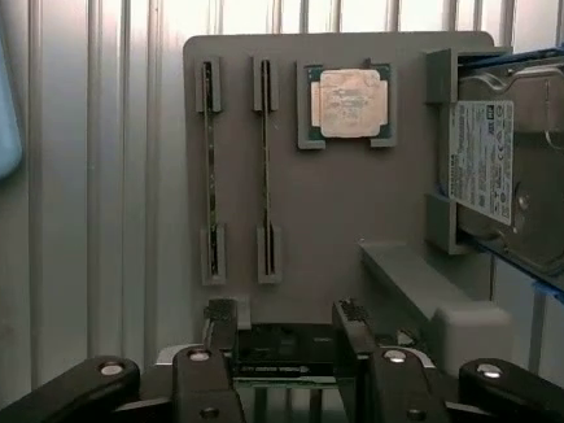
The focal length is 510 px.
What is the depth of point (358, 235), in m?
0.348
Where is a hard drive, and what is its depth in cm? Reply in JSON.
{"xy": [540, 184], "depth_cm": 22.7}
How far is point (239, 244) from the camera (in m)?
0.344
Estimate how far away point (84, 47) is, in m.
0.338
